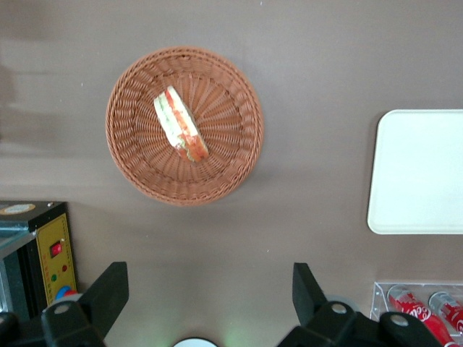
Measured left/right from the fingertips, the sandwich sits 7 cm to the left.
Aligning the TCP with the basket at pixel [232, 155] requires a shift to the right.
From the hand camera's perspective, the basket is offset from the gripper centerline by 3 cm up.
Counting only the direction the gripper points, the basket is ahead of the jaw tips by 42 cm.
